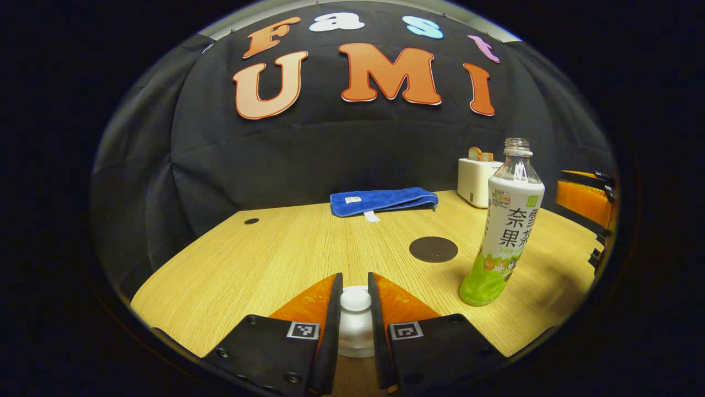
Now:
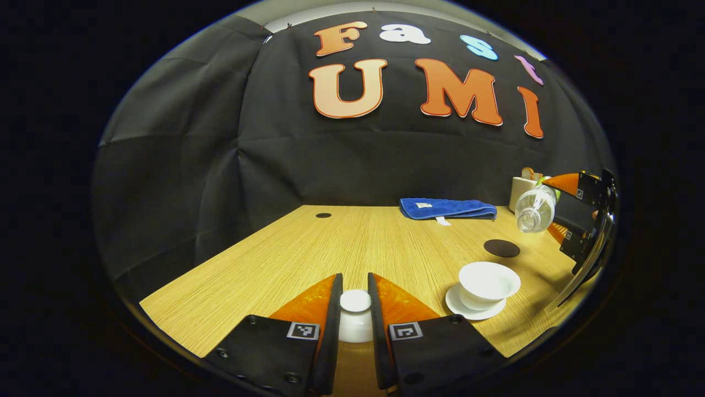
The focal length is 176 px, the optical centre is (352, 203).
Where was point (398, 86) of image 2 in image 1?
[318, 76]
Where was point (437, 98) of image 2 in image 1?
[360, 82]
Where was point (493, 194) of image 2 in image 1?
[437, 179]
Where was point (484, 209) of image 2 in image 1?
[421, 198]
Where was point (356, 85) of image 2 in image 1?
[275, 81]
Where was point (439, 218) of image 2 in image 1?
[368, 213]
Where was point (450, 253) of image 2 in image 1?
[361, 260]
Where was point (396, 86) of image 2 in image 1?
[316, 76]
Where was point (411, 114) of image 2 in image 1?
[332, 104]
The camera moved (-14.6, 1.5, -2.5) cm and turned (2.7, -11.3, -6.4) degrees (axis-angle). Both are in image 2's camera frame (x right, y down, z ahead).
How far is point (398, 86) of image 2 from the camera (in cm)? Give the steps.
Same point in image 1: (318, 76)
Lens distortion: too large to triangulate
Depth by eye ≈ 52.2 cm
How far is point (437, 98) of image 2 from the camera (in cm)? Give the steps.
Same point in image 1: (360, 82)
Lens distortion: too large to triangulate
Depth by eye ≈ 50.4 cm
